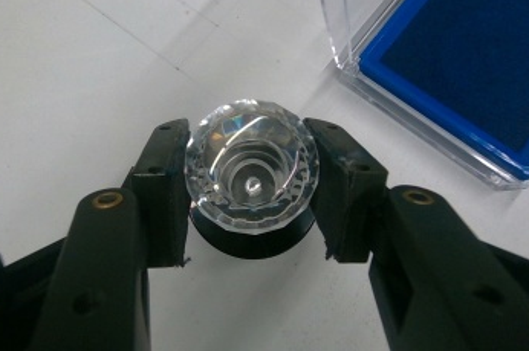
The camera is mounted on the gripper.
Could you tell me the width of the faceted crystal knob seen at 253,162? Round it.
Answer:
4 cm
